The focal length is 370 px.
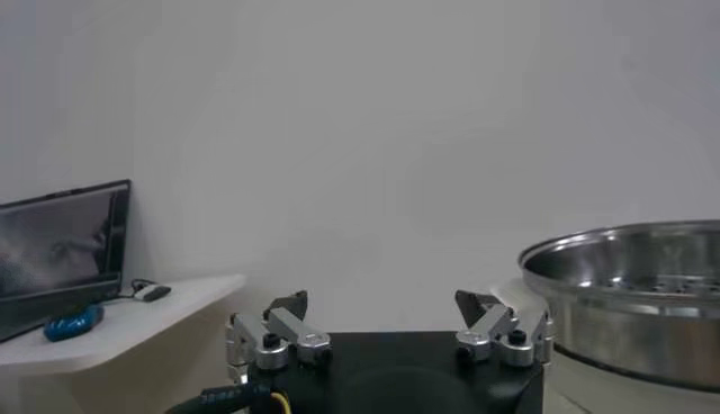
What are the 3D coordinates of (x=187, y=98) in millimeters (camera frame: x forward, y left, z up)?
(751, 360, 229)

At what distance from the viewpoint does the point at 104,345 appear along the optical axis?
418mm

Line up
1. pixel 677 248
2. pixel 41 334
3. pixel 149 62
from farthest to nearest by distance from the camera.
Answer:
pixel 149 62
pixel 41 334
pixel 677 248

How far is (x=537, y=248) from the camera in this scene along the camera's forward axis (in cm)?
48.1

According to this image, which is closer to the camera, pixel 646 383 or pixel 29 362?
pixel 646 383

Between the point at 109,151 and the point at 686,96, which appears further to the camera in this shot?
the point at 109,151

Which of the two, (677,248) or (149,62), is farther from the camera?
(149,62)

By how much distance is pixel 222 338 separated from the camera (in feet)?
2.527

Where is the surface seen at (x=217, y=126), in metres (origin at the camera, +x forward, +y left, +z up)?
(0.743, 0.294, 0.169)

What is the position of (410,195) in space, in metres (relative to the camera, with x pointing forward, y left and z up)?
(0.692, -0.087, 0.029)

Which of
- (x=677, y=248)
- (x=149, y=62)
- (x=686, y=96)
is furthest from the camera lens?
(x=149, y=62)

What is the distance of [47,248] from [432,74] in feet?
2.797

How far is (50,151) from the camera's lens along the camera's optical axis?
807 mm

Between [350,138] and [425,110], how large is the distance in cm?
14.9

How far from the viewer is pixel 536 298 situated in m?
0.362

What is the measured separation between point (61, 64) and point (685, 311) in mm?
1102

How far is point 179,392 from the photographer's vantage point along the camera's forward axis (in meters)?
0.793

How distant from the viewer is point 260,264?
0.744 meters

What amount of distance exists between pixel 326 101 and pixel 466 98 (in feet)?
0.851

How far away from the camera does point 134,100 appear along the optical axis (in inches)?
30.29

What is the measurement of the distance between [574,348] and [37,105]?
1085 mm

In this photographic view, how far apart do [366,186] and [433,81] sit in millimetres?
228

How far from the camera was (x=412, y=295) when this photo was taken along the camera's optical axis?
0.703m
